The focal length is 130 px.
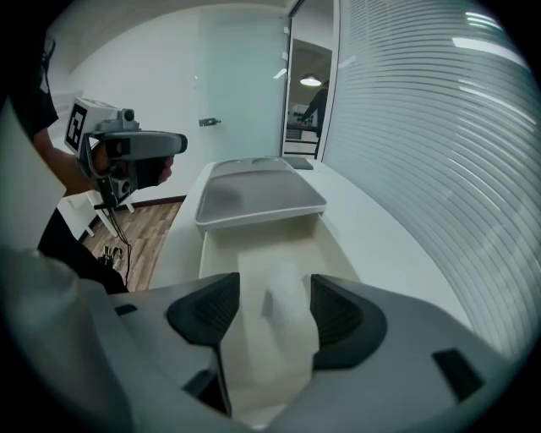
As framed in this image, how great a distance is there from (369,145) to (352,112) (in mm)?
174

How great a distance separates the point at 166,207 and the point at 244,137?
1444mm

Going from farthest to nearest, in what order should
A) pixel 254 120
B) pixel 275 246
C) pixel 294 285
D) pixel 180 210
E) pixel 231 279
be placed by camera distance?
pixel 254 120 → pixel 180 210 → pixel 275 246 → pixel 294 285 → pixel 231 279

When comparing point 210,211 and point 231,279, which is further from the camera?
point 210,211

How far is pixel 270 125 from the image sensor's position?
1248 mm

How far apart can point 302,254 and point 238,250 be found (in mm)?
104

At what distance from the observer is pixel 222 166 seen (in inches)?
11.83

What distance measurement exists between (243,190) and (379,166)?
45.6 cm

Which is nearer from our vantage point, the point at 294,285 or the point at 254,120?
the point at 294,285

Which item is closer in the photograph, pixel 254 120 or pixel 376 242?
pixel 376 242

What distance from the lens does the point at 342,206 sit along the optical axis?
0.327 meters

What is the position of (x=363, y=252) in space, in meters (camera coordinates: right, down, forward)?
(0.172, 0.073, 0.211)

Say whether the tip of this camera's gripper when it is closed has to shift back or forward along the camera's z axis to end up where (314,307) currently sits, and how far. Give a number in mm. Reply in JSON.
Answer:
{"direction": "back", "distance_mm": 21}

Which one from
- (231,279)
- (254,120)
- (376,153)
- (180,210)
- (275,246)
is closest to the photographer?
(231,279)

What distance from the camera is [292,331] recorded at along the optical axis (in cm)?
11.7

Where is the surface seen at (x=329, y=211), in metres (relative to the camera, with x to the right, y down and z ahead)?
(0.141, -0.008, 0.308)

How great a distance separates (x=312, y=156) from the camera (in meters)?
1.887

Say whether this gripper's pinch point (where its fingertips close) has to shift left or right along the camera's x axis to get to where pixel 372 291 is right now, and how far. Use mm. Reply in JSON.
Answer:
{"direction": "right", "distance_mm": 60}

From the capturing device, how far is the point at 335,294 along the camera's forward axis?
64mm

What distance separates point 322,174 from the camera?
1.670 feet

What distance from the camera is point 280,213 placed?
175 millimetres

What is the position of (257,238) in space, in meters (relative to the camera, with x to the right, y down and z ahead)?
(-0.029, 0.042, 0.223)

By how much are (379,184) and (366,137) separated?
18.7 cm

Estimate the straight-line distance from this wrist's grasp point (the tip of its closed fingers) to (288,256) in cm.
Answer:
9.7

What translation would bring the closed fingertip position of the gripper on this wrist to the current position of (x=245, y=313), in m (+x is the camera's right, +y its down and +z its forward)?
(-0.027, 0.069, 0.026)

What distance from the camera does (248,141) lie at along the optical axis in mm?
1306

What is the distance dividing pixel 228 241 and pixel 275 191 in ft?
0.388
